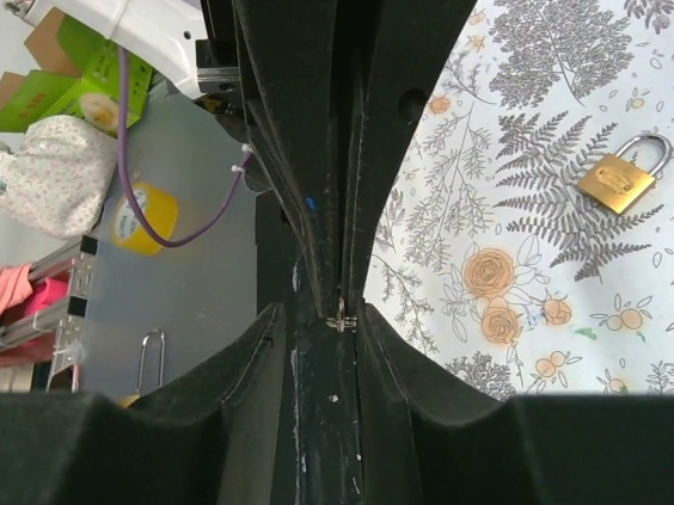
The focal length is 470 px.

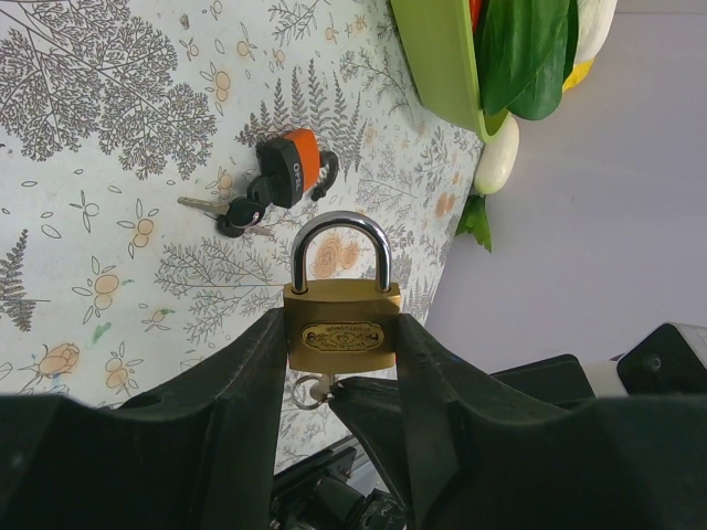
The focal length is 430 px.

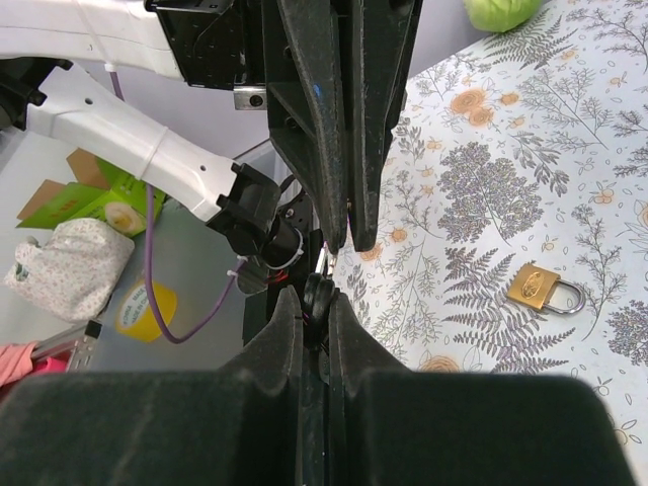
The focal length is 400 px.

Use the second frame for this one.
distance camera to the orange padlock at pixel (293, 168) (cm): 29.1
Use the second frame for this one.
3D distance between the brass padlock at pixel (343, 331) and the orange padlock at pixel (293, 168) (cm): 17.9
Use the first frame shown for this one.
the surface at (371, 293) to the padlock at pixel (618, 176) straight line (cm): 20.8
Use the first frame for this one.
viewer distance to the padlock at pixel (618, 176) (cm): 31.7
